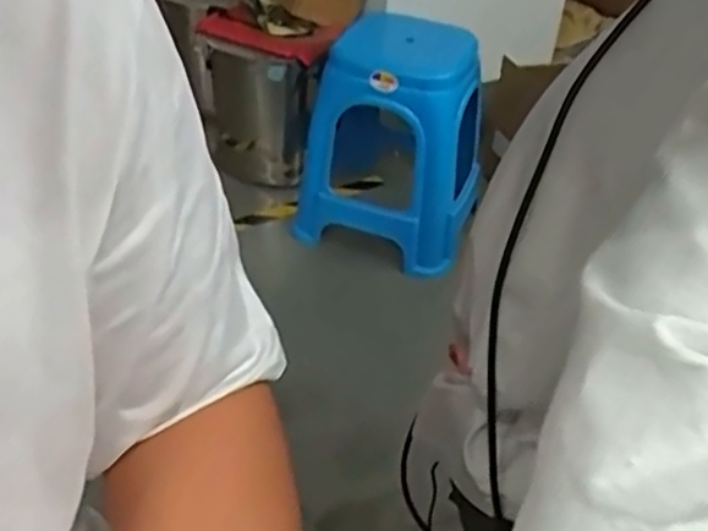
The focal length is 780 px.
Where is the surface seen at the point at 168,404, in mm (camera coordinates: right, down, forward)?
(-89, 66, 372)

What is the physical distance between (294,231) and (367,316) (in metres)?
0.297

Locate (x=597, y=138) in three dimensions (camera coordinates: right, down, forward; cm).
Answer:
(13.5, -7.0, 42.9)

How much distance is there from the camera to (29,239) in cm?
24.7

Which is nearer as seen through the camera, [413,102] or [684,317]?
[684,317]

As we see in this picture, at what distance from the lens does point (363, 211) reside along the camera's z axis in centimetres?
171.7

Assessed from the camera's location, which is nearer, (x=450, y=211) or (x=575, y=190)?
(x=575, y=190)

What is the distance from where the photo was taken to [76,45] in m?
0.243

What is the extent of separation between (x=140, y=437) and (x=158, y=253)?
0.112 metres

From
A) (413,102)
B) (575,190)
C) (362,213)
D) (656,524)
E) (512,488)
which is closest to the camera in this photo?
(656,524)

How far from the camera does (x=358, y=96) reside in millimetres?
1577

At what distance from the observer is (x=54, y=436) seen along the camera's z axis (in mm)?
291

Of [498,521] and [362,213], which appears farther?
[362,213]

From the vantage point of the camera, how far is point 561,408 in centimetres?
28.6

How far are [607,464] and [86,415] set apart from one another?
0.194 meters

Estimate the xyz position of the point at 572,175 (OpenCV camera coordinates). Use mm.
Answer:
(137, -56, 485)

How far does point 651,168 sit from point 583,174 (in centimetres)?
13.2

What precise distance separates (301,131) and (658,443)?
1.666 metres

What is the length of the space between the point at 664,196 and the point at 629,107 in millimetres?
72

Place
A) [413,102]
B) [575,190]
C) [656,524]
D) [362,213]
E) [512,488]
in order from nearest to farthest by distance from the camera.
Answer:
[656,524]
[575,190]
[512,488]
[413,102]
[362,213]

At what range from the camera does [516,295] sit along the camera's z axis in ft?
1.781

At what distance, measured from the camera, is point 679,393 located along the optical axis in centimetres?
25.7

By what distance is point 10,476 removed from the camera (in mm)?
278
